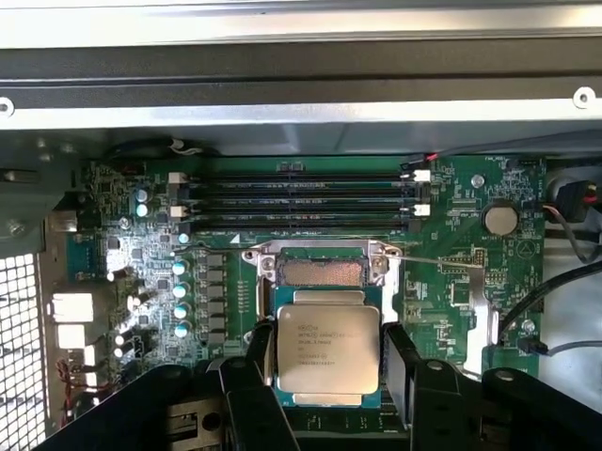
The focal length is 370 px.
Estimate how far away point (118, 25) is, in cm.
8.4
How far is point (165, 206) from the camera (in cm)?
24.5
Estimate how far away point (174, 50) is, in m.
0.09
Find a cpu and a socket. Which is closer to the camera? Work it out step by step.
Cpu: at (327, 349), depth ≈ 14.2 cm
Socket: at (324, 272), depth ≈ 23.8 cm
Compare the depths: 14.2 < 23.8
Closer: cpu
